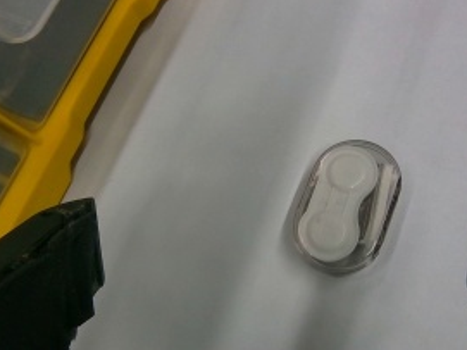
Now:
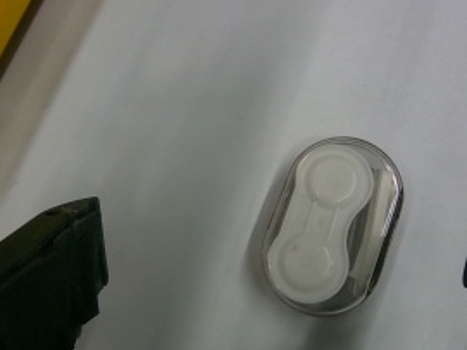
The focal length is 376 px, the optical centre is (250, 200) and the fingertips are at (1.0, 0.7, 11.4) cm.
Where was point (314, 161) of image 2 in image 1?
[333, 158]
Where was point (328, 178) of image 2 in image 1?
[343, 170]
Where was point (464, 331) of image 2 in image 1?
[455, 291]
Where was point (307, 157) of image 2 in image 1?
[328, 155]
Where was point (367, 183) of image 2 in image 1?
[373, 174]
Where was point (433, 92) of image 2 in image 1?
[429, 106]
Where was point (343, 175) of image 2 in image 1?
[355, 168]
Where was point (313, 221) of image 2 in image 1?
[332, 201]
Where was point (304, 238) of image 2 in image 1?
[325, 214]
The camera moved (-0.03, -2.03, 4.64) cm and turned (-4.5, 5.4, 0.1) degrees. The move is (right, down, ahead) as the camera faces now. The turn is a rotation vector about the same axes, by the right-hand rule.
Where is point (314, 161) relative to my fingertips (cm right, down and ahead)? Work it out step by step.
Match in image 1: (333, 158)
Lens distortion: small
Without the rotation = (333, 158) rotated by (4.5, -5.4, -0.1) degrees = (297, 129)
Shift in y = 129 - 161 = -32 px
Pixels from centre = 129 - 200 = -71 px
Depth = (focal length · move down - pixels from centre · move ahead) / shift = (376 · (-2.03) - (-71) · 4.64) / (-32) = (-763.28 - (-329.44)) / (-32) = -433.84 / (-32) = 13.6 cm
Right of the camera = (x - centre x) · depth / focal length = (314 - 250) · 13.6 / 376 = 2.3 cm
Down from the camera = (y - centre y) · depth / focal length = (161 - 200) · 13.6 / 376 = -1.4 cm
Offset = (right, down, depth) - fingertips = (2.3, -1.4, 13.6) - (1.0, 0.7, 11.4) = (1.3, -2.1, 2.2) cm
Between the fingers? no
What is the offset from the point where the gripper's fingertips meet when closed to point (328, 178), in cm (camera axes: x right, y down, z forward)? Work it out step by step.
Match in image 1: (343, 170)
Lens distortion: small
Without the rotation = (343, 170) rotated by (4.5, -5.4, -0.1) degrees = (307, 141)
Shift in y = 141 - 178 = -37 px
Pixels from centre = 141 - 200 = -59 px
Depth = (focal length · move down - pixels from centre · move ahead) / shift = (376 · (-2.03) - (-59) · 4.64) / (-37) = (-763.28 - (-273.76)) / (-37) = -489.52 / (-37) = 13.2 cm
Right of the camera = (x - centre x) · depth / focal length = (328 - 250) · 13.2 / 376 = 2.7 cm
Down from the camera = (y - centre y) · depth / focal length = (178 - 200) · 13.2 / 376 = -0.8 cm
Offset = (right, down, depth) - fingertips = (2.7, -0.8, 13.2) - (1.0, 0.7, 11.4) = (1.7, -1.5, 1.8) cm
Between the fingers? no
